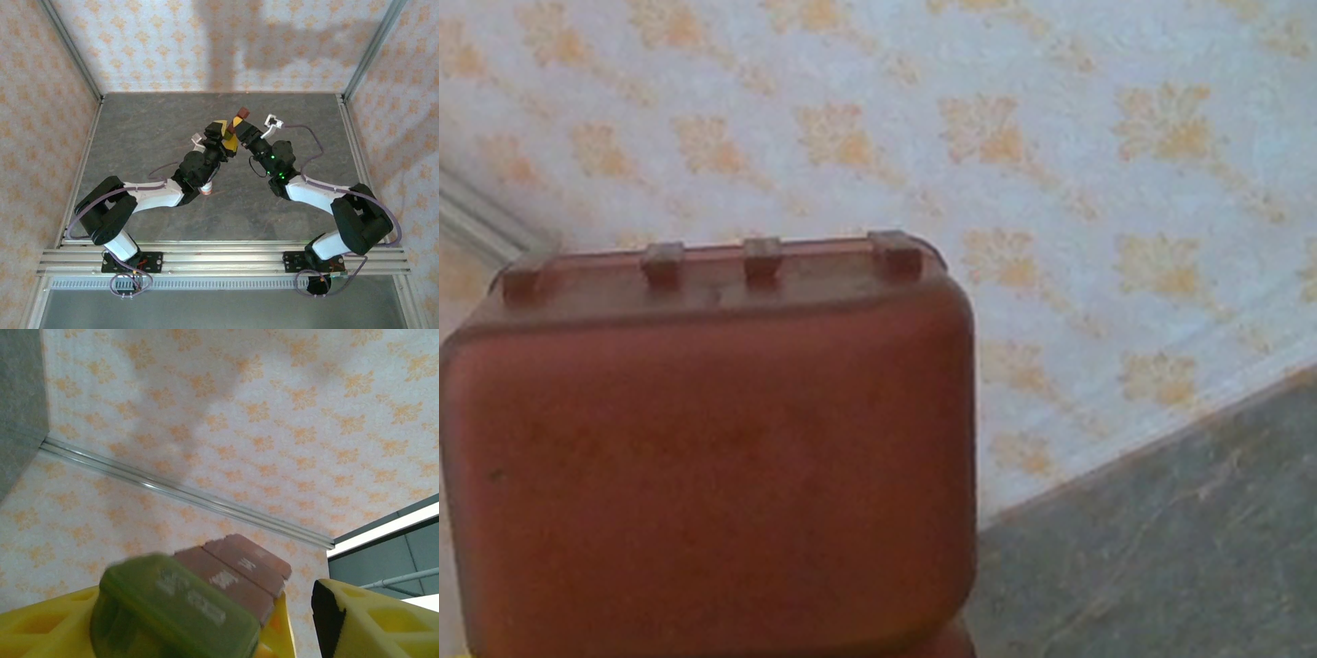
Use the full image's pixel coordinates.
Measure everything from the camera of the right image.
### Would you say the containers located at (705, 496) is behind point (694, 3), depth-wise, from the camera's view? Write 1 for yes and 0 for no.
0

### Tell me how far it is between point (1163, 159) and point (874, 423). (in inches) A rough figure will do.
20

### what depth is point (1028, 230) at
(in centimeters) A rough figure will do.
62

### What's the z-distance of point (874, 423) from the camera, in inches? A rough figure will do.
3

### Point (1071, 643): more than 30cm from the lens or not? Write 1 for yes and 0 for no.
1

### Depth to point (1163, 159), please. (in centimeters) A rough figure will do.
55

